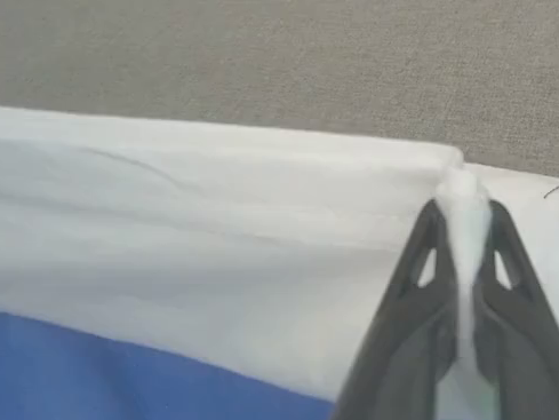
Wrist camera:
1. How far away does the surface at 206,103 sit from the point where this was shot? Reply in plain English.
From where the picture was taken, the surface at 206,103 is about 32.8 cm away.
2. Is the surface at 248,7 more remote from the camera than the surface at 189,280? Reply YES or NO.
YES.
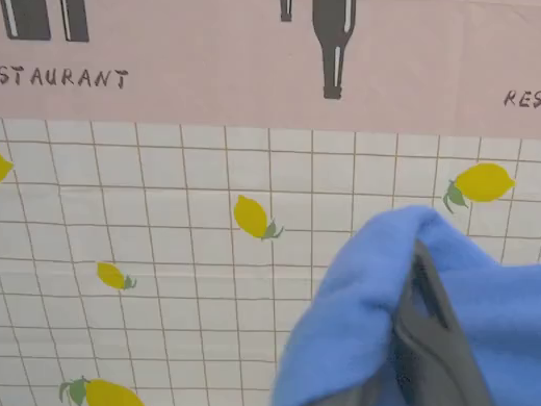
3. How far away does the surface at 31,221 sit from the point where this was shot? Reply in plain English.
From where the picture was taken, the surface at 31,221 is about 68.4 cm away.
4. Is the surface at 310,220 more remote from the camera than the surface at 200,401? Reply YES or NO.
NO.
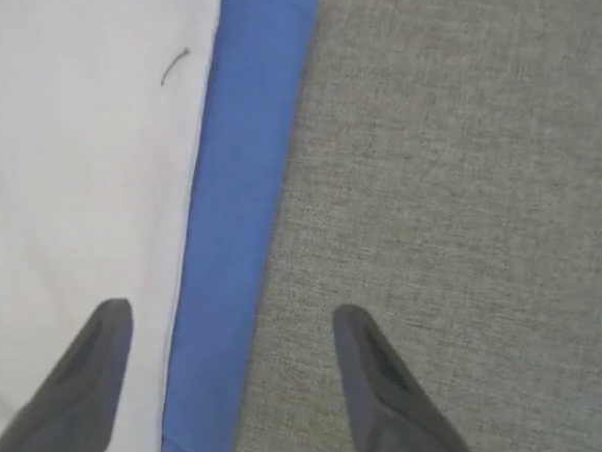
5. How far away does the surface at 81,99 sit from the point where this was shot? Reply in plain English.
From where the picture was taken, the surface at 81,99 is about 15.8 cm away.
6. Is the surface at 28,15 more remote from the camera than the surface at 433,378? Reply YES or NO.
YES.
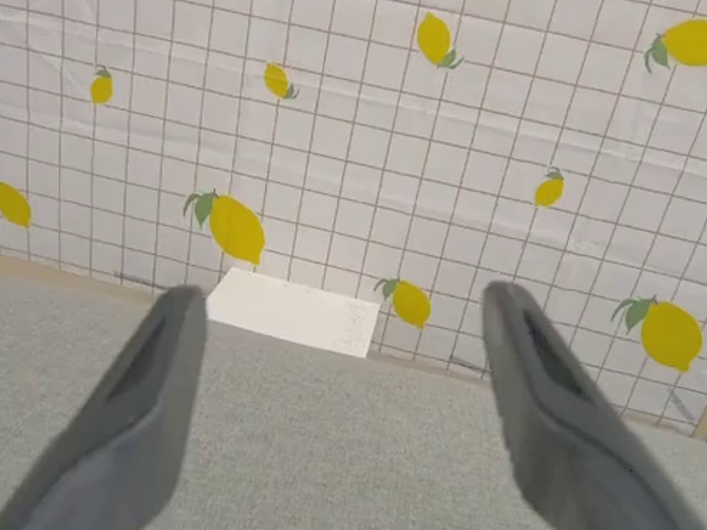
7. How far away does the grid-patterned panel near 330,126 sit from the point where this was shot? Reply in plain English.
From where the picture was taken, the grid-patterned panel near 330,126 is about 90.5 cm away.
